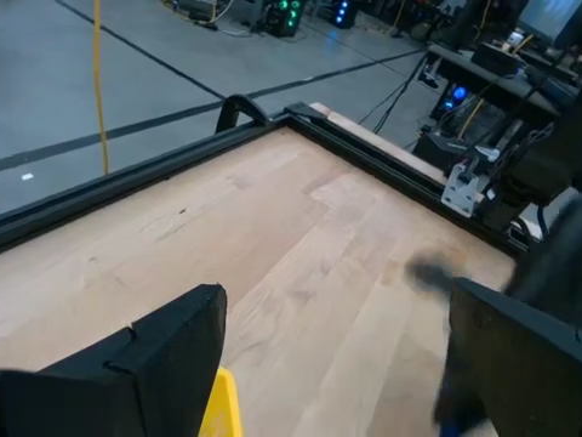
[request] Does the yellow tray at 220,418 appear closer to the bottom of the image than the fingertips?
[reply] Yes.
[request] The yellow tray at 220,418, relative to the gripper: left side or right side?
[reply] With the gripper as reference, the yellow tray at 220,418 sits to the left.
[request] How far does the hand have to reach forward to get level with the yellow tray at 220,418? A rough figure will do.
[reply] The fingertips would come level with the yellow tray at 220,418 after a forward move of 7 cm.
